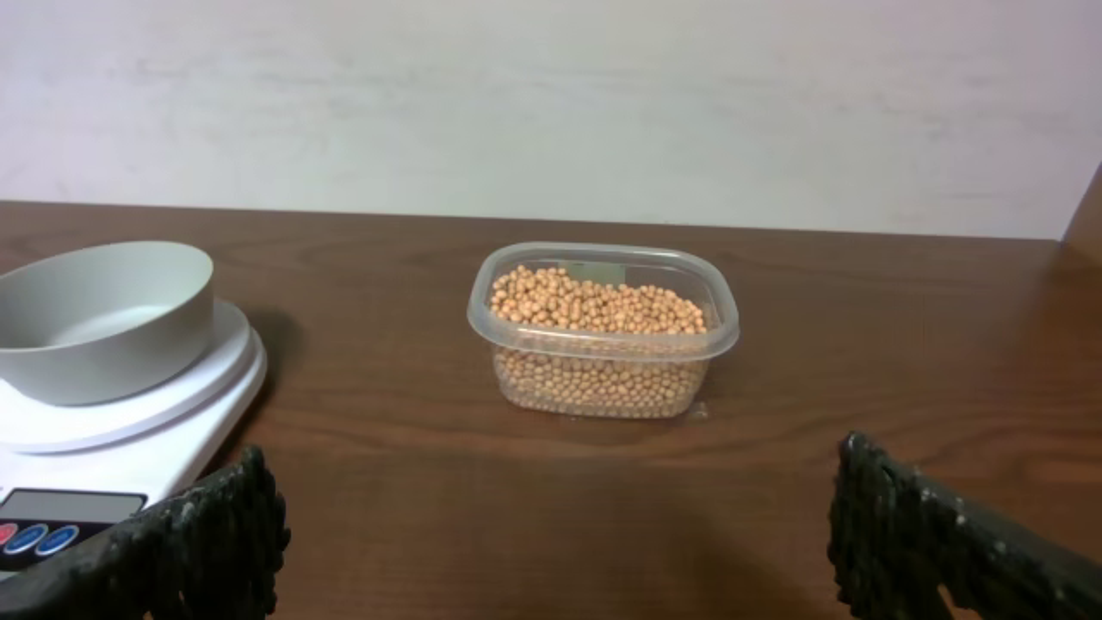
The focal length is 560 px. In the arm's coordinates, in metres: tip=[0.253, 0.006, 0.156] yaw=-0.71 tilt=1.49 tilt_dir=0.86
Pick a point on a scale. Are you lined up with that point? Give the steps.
Scale: at (97, 458)
Spot straight below the gripper: below the image
Offset right in the image ≈ -0.232 m
Offset up in the image ≈ 0.145 m
Image right, in the arm's axes = (cos(yaw), sin(yaw)) = (cos(-0.71), sin(-0.71)) = (0.758, -0.652)
Image up, in the arm's axes = (-sin(yaw), cos(yaw)) = (0.652, 0.758)
Move = offset right × image right + offset up × image up = -0.232 × (0.758, -0.652) + 0.145 × (0.652, 0.758) = (-0.081, 0.261) m
Target = tip + move = (0.253, 0.006) + (-0.081, 0.261) = (0.172, 0.267) m
Distance to move = √((-0.081)² + 0.261²) = 0.273 m
Lined up (within 0.02 m)? 0.273 ≥ 0.02, so no
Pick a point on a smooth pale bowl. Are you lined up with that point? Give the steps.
Smooth pale bowl: at (109, 303)
Spot straight below the gripper: below the image
Offset right in the image ≈ -0.277 m
Offset up in the image ≈ 0.241 m
Image right, in the arm's axes = (cos(yaw), sin(yaw)) = (cos(-0.71), sin(-0.71)) = (0.758, -0.652)
Image up, in the arm's axes = (-sin(yaw), cos(yaw)) = (0.652, 0.758)
Move = offset right × image right + offset up × image up = -0.277 × (0.758, -0.652) + 0.241 × (0.652, 0.758) = (-0.053, 0.363) m
Target = tip + move = (0.253, 0.006) + (-0.053, 0.363) = (0.200, 0.369) m
Distance to move = √((-0.053)² + 0.363²) = 0.367 m
Lined up (within 0.02 m)? 0.367 ≥ 0.02, so no
